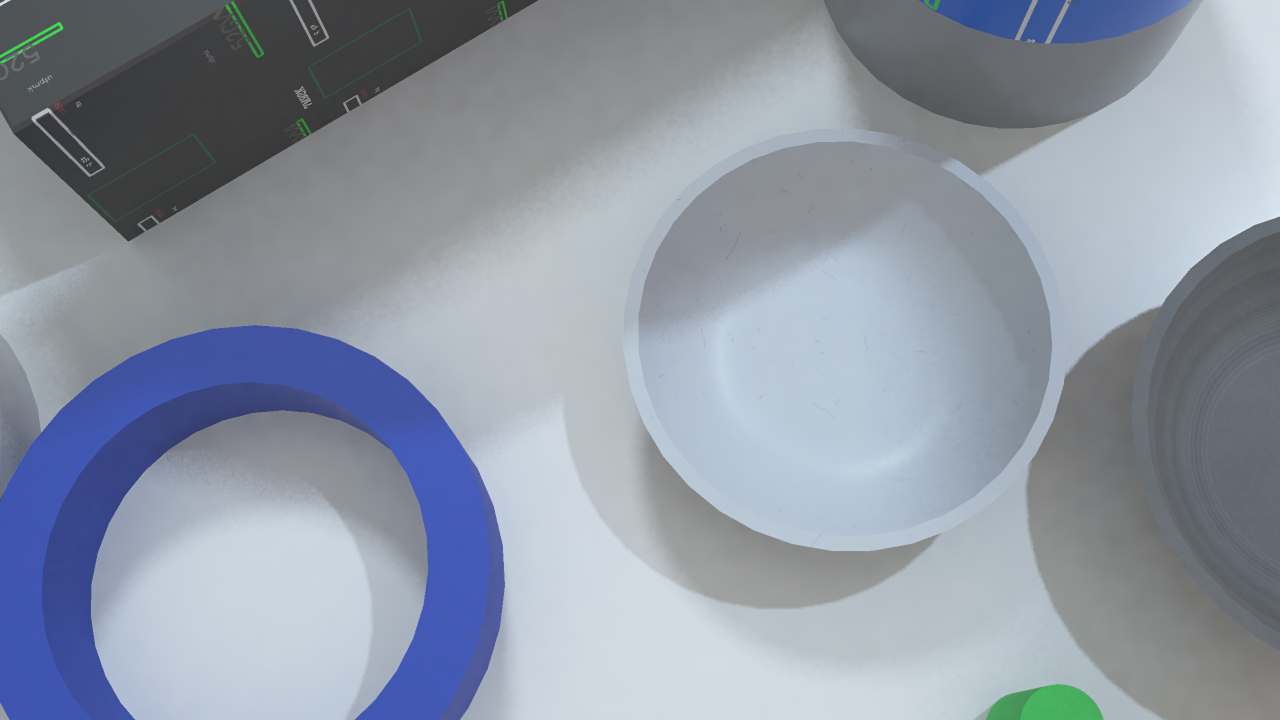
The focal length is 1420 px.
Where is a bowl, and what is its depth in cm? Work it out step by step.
Pixel: (845, 339)
Endpoints: (624, 340), (1066, 340)
Size in pixels = 1066 - 624 = 442 px
Real size: about 8.9 cm
Depth = focal length * real size / size in pixels = 1420 * 8.9 / 442 = 28.6 cm
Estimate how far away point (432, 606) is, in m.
0.275
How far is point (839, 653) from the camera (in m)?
0.294
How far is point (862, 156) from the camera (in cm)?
30.3
